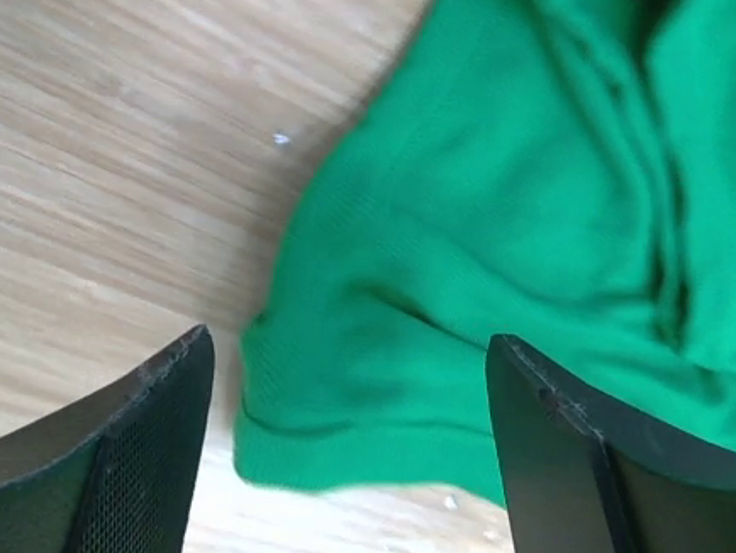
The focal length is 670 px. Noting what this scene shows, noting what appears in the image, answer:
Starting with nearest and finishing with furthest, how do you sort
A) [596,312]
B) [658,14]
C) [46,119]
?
[46,119] < [658,14] < [596,312]

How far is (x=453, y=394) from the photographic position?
8.53 inches

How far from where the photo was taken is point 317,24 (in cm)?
18.5

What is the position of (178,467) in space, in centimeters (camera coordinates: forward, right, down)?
(11.9, -3.4, 3.4)

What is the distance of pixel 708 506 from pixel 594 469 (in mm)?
27

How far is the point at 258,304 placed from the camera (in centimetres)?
19.4

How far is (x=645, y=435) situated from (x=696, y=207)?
17.1cm

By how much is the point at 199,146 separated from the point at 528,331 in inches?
4.81

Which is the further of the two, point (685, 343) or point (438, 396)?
point (685, 343)

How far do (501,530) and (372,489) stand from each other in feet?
0.192

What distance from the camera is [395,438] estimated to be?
213 millimetres

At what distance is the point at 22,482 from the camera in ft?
0.221

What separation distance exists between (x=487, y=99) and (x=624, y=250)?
0.074m

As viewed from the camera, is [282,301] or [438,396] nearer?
[282,301]

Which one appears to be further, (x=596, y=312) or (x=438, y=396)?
(x=596, y=312)

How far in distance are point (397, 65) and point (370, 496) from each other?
0.138 m

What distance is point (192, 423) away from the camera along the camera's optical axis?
0.424 ft

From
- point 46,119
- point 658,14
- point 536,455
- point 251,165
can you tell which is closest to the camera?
point 536,455

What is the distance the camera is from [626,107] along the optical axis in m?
0.214

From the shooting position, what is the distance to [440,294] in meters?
0.209

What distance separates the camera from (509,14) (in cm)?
20.1

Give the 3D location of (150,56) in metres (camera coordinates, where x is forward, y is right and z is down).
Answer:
(0.170, -0.056, -0.057)

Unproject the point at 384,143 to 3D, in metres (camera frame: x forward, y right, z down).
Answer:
(0.197, 0.005, -0.040)
